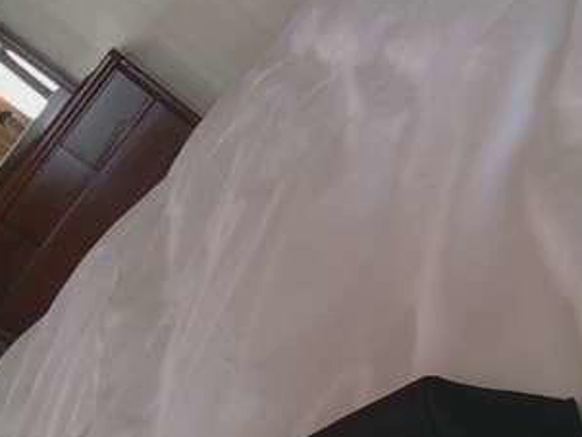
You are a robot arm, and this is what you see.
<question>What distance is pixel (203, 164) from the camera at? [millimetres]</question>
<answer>991 mm</answer>
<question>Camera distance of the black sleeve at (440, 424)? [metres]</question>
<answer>0.234 m</answer>
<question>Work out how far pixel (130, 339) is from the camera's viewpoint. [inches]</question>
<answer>28.3 in</answer>
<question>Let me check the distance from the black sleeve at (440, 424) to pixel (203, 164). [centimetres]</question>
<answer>78.4 cm</answer>
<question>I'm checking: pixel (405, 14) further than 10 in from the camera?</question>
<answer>yes</answer>
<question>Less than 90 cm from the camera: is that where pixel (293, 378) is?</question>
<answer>yes</answer>
